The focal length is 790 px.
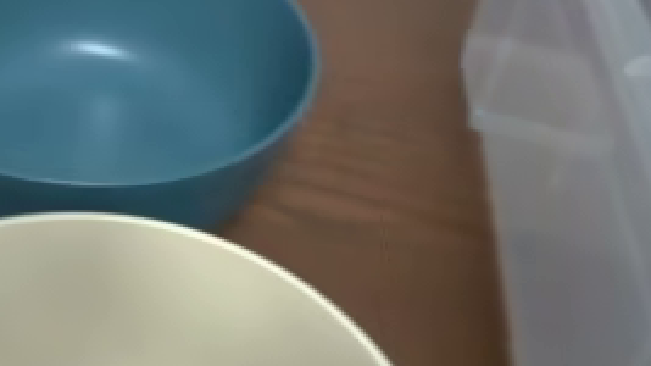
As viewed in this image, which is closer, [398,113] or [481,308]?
[481,308]

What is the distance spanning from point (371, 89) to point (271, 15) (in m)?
0.085

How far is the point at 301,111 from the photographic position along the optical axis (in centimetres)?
27.6

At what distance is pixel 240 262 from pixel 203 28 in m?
0.171

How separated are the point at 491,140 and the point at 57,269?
0.219 metres

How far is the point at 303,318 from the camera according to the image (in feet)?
0.725

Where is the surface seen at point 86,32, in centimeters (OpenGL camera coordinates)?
(-11.5, 7.2, -36.7)

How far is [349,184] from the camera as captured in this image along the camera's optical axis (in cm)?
34.8

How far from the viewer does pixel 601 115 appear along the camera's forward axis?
0.236m

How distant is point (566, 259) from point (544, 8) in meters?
0.102

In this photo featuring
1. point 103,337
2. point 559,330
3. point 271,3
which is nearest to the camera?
point 103,337

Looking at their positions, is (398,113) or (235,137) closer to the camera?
(235,137)

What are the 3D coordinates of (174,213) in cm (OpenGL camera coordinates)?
(-4.9, -1.0, -25.3)

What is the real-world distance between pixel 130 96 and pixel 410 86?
0.479 ft

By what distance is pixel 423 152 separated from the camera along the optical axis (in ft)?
1.234

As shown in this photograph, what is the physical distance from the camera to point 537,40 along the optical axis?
12.38 inches

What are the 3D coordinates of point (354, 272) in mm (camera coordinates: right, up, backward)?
(10, -34, -312)

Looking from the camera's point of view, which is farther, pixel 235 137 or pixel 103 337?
pixel 235 137

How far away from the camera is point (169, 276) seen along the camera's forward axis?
22.8cm

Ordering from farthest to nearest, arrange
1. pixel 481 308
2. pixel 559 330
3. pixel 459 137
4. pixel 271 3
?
1. pixel 459 137
2. pixel 271 3
3. pixel 481 308
4. pixel 559 330

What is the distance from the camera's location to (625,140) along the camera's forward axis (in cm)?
20.7

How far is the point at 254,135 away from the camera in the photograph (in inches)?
13.32

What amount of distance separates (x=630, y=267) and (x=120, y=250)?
136mm
